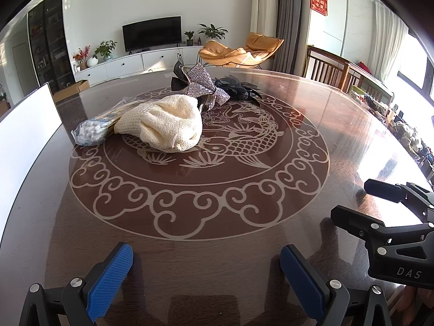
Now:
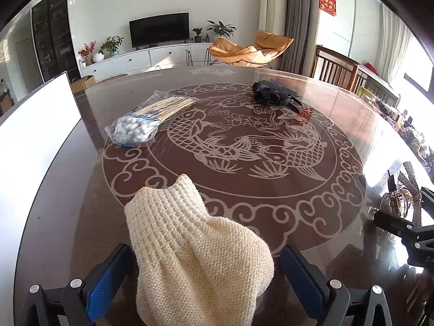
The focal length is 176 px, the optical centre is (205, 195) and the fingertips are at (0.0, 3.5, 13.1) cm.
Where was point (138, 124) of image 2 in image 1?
[94, 126]
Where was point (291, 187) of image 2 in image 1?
[223, 175]
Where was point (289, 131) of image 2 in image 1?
[240, 122]
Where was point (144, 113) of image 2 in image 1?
[103, 116]
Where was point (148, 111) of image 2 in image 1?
[106, 115]
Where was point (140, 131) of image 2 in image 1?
[94, 132]
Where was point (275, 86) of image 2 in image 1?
[236, 81]
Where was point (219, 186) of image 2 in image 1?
[148, 176]
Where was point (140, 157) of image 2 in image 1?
[96, 155]
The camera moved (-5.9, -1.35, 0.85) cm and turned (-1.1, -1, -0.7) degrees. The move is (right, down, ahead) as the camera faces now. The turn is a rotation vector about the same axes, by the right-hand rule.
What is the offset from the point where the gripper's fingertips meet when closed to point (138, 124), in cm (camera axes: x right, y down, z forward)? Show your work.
Same point in image 1: (94, 126)
Lens distortion: too large to triangulate
Depth ≈ 15.8 cm
Right of the camera ≈ -6.7 cm
Down from the camera ≈ -7.2 cm
Offset = (right, down, depth) - fingertips = (-6.7, -7.2, 15.8) - (0.0, 3.5, 13.1) = (-6.7, -10.7, 2.7) cm
Between the fingers? no
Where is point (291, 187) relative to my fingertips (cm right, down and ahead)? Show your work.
Same point in image 1: (223, 175)
Lens distortion: too large to triangulate
Depth ≈ 14.4 cm
Right of the camera ≈ 7.8 cm
Down from the camera ≈ -0.7 cm
Offset = (right, down, depth) - fingertips = (7.8, -0.7, 14.4) - (0.0, 3.5, 13.1) = (7.8, -4.2, 1.3) cm
Between the fingers? no
